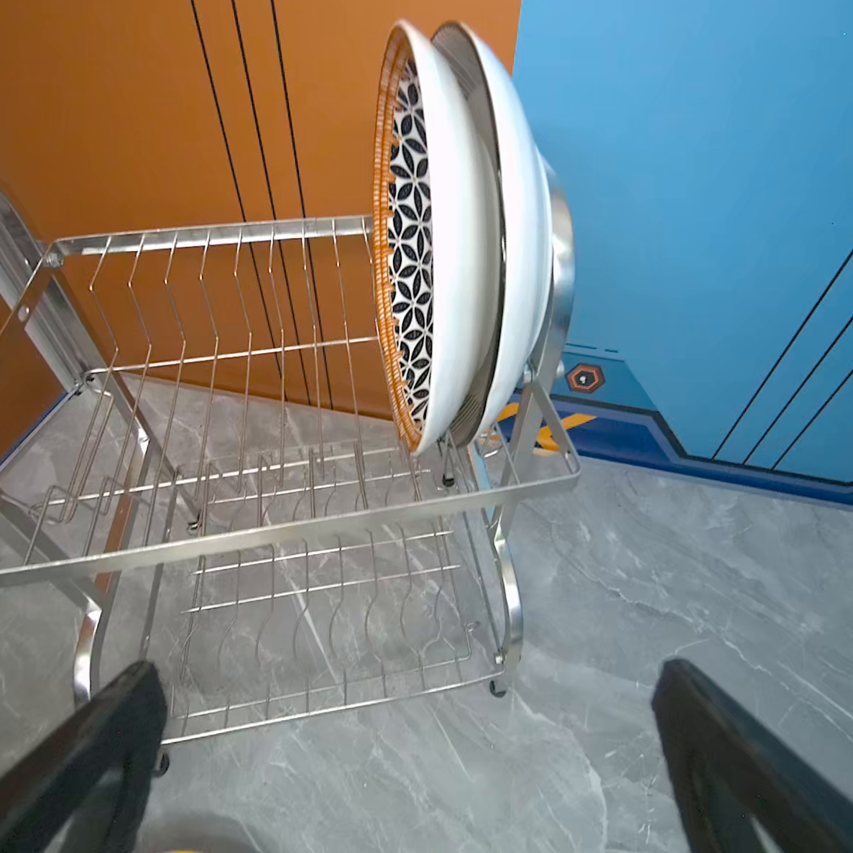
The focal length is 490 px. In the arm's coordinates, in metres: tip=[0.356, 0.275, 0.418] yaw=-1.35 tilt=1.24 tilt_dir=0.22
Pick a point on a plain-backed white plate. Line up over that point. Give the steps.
Plain-backed white plate: at (523, 214)
Spot straight below the gripper: below the image
Error right in the image: about 0.044 m
Error up in the image: about 0.145 m
Image right, in the arm's axes = (cos(yaw), sin(yaw)) = (cos(-1.35), sin(-1.35)) = (0.219, -0.976)
Image up, in the arm's axes = (-sin(yaw), cos(yaw)) = (0.976, 0.219)
Move = error right * image right + error up * image up = 0.044 * (0.219, -0.976) + 0.145 * (0.976, 0.219) = (0.151, -0.011) m
New position = tip + move = (0.356, 0.275) + (0.151, -0.011) = (0.507, 0.264) m
Distance to move = sqrt(0.151^2 + (-0.011)^2) = 0.151 m
Lined up before the move (within 0.02 m)? 0.151 >= 0.02, so no
